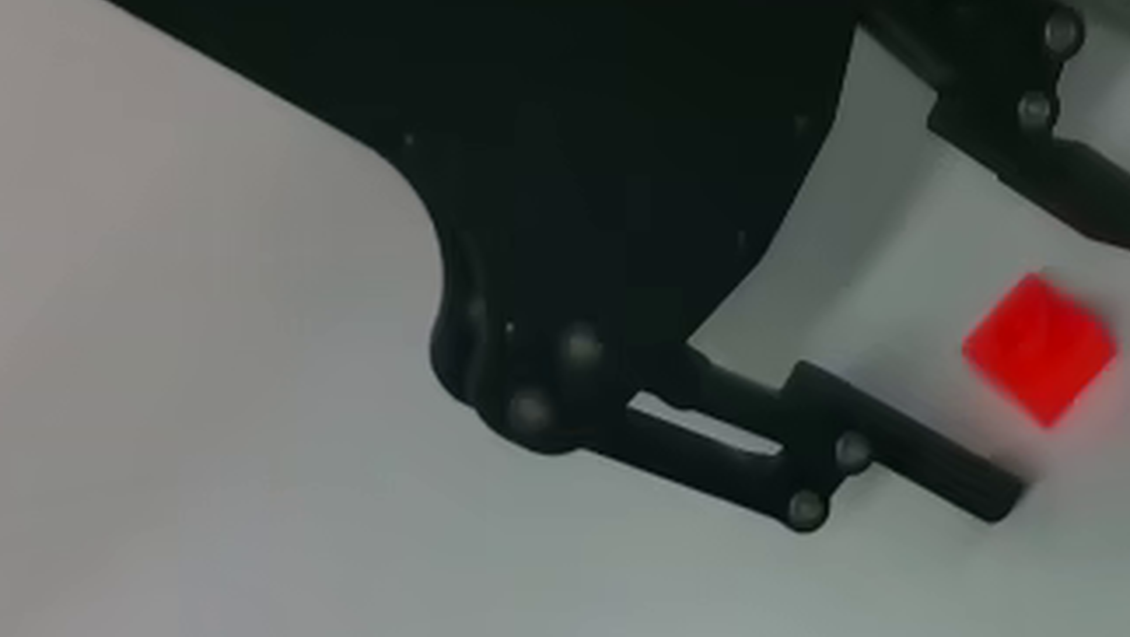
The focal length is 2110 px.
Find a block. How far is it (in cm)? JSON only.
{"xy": [1044, 348], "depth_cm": 30.3}
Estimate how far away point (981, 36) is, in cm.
25.9
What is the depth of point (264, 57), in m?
0.198
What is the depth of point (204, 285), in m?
0.394
